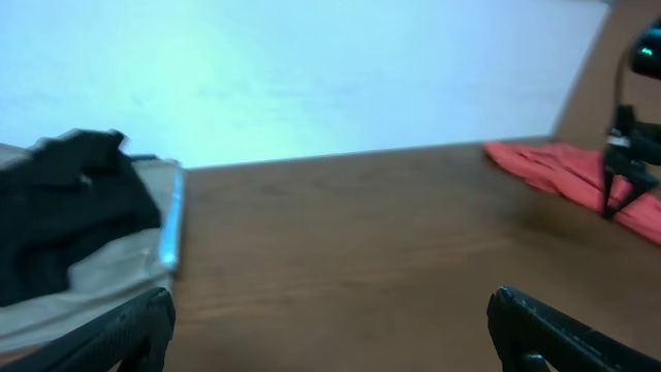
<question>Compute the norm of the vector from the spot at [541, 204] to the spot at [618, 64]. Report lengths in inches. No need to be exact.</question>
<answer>20</answer>
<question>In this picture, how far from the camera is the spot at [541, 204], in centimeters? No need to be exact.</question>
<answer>66</answer>
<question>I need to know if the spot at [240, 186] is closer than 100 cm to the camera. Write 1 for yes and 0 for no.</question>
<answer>1</answer>
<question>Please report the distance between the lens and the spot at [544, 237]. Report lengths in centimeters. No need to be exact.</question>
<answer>56</answer>
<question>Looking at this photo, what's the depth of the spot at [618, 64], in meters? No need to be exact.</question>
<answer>0.84</answer>
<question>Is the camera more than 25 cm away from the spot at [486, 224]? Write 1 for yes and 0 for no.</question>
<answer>1</answer>
